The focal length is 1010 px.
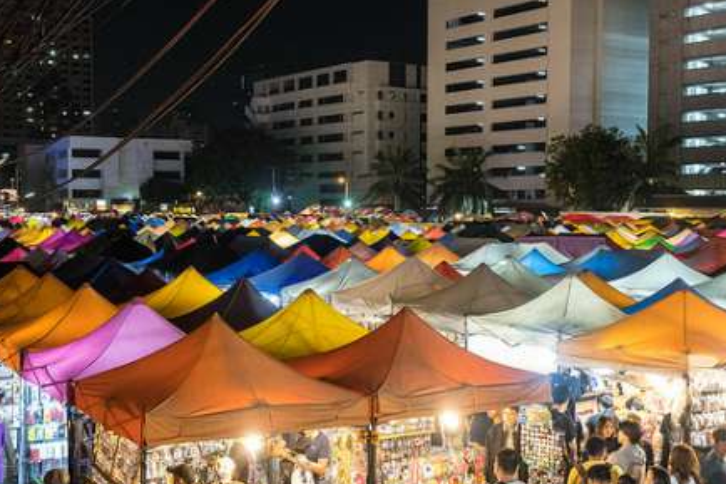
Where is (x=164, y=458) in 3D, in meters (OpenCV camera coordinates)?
(-1.67, 1.81, 8.44)

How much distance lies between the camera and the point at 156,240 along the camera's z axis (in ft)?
82.5

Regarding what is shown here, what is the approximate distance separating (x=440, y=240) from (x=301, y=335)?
12.0 meters

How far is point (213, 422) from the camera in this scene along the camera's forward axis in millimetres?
7223

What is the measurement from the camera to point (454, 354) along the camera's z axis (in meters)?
8.71

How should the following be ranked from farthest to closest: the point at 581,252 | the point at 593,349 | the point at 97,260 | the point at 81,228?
1. the point at 81,228
2. the point at 581,252
3. the point at 97,260
4. the point at 593,349

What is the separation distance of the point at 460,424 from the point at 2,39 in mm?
8025

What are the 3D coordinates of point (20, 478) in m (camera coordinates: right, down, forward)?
(-3.38, 2.33, 9.90)

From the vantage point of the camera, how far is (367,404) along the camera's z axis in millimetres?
7909

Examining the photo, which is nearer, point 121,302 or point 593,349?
point 593,349

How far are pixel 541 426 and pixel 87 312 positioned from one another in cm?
503

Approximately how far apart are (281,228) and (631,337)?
1939cm

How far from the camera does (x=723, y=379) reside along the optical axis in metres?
12.0

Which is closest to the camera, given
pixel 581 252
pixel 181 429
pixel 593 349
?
pixel 181 429

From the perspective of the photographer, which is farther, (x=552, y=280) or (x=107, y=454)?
(x=552, y=280)

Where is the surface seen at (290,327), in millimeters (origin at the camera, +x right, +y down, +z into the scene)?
(-725, 850, 10067)

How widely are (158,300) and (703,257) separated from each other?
939 cm

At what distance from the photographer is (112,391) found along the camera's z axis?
7613mm

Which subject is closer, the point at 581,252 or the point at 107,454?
the point at 107,454

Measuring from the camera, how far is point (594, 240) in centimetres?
2214

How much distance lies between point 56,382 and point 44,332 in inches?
81.9

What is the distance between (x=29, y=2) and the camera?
131 inches

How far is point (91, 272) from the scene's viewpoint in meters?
15.6
